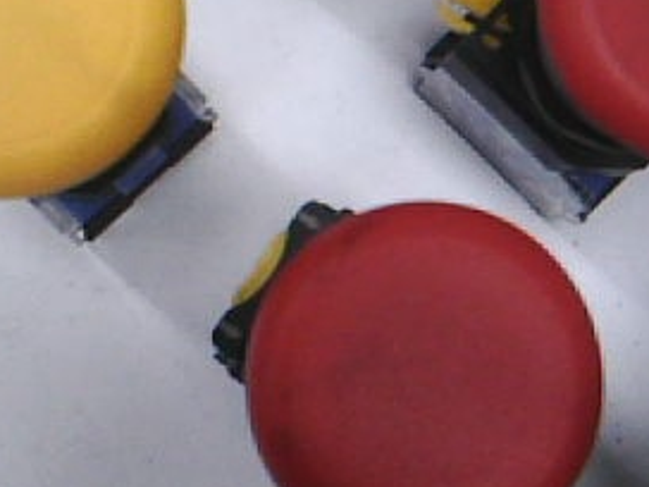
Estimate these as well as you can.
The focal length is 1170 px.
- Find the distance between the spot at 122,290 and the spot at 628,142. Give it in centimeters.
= 9.5
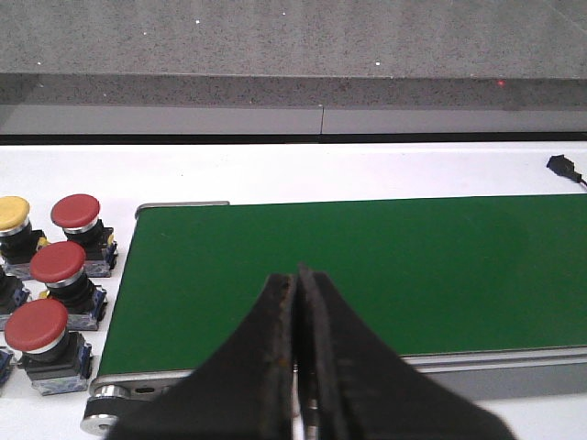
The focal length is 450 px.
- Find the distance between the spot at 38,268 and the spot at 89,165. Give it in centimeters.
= 22.9
